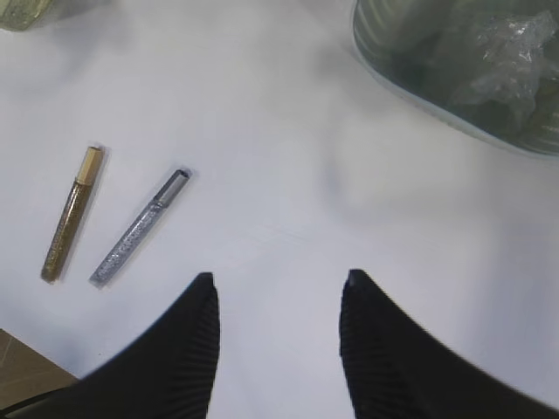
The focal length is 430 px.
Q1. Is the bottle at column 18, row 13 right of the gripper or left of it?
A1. Left, I think.

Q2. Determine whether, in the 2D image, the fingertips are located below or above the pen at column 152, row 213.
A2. In the 2D image, the fingertips are below the pen at column 152, row 213.

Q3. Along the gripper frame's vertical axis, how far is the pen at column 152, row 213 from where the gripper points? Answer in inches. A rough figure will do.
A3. Shift 4 inches down.

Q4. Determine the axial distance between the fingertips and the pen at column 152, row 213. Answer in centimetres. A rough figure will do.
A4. Roughly 22 centimetres.

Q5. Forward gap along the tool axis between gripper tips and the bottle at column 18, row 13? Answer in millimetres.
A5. Something like 303 millimetres.

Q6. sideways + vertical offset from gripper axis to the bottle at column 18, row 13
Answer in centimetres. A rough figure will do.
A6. It's 21 centimetres left and 6 centimetres up.

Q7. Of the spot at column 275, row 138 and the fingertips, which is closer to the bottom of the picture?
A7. The fingertips are nearer the bottom of the picture than the spot at column 275, row 138.

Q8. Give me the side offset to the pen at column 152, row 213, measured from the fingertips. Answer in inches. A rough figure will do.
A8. 4 inches left or so.

